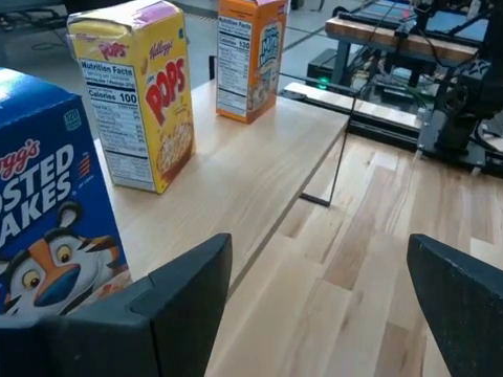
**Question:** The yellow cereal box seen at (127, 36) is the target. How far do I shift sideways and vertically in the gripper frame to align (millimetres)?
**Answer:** 107 mm left, then 73 mm up

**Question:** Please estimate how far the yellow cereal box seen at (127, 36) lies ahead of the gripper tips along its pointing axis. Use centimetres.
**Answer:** 12 cm

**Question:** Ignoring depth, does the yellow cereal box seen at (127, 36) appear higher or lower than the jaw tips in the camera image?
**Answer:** higher

